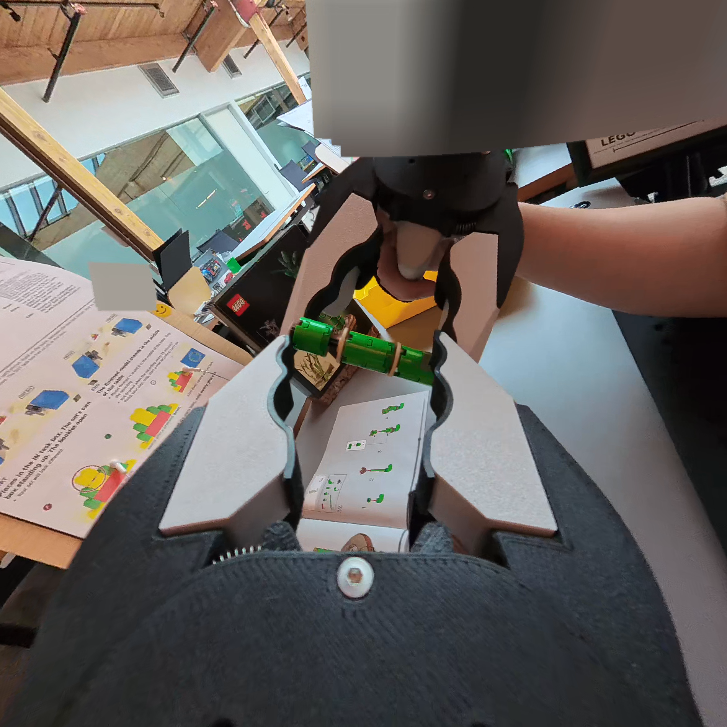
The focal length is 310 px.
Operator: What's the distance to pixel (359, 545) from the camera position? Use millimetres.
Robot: 352 millimetres.
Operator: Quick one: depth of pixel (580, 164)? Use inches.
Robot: Pixel (580, 164) sits about 21.1 inches away.
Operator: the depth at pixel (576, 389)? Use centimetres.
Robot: I'd estimate 34.1 centimetres.
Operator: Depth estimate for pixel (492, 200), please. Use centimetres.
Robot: That's 16.0 centimetres.
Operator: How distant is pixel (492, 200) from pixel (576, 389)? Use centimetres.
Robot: That's roughly 27.2 centimetres.
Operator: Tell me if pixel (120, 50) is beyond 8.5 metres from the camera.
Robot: No.
